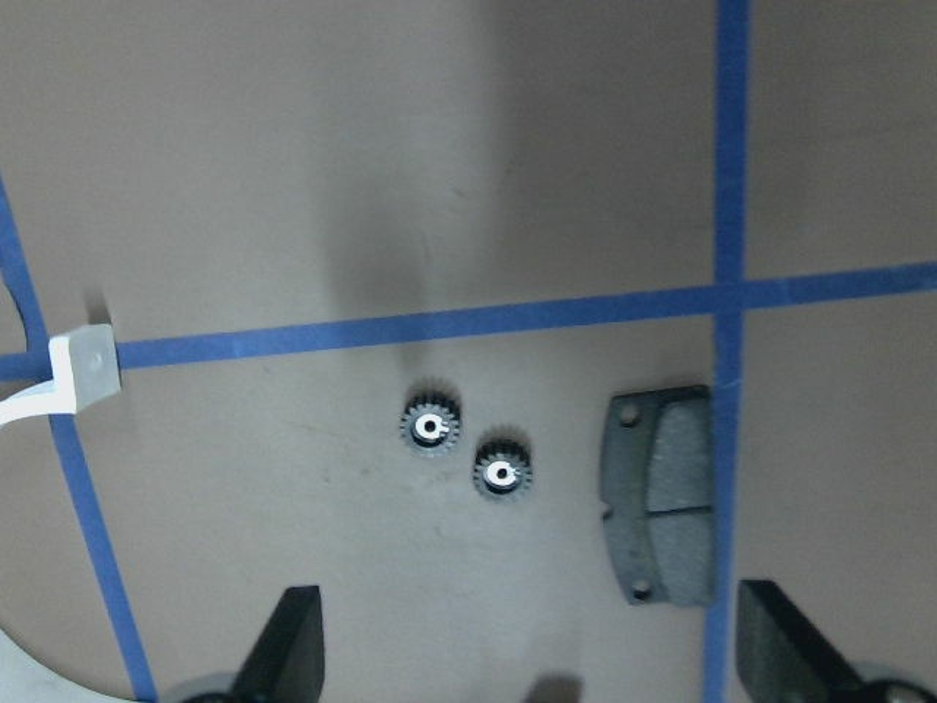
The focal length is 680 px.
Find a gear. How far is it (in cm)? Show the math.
Location: (431, 425)
Edge pixels: (430, 393), (430, 456)
Size in the image = 456 − 393 = 63 px
Physical size ≈ 2.4 cm
Depth = focal length × physical size / size in the image = 680 × 2.4 / 63 = 25.9 cm
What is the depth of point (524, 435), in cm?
24.8
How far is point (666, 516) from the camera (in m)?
0.25
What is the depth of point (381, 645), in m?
0.28
